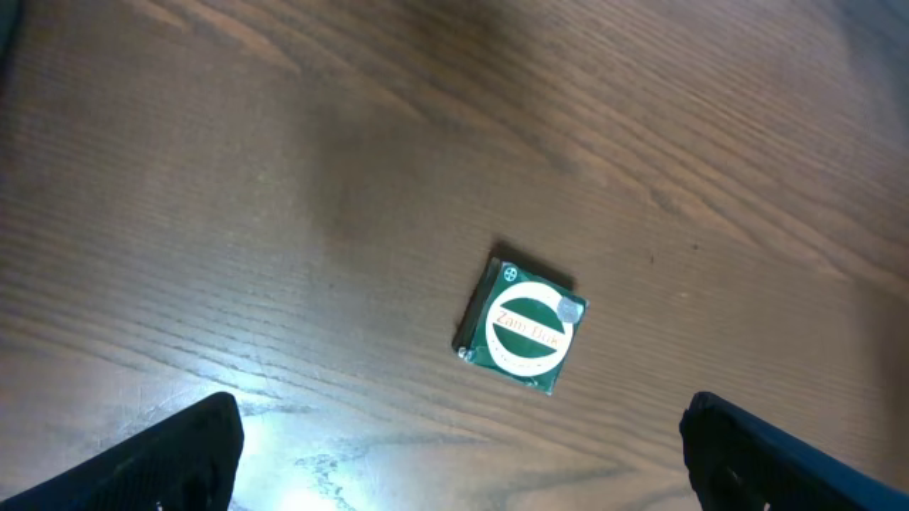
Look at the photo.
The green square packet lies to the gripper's right.
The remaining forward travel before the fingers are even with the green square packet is 6.2 inches.
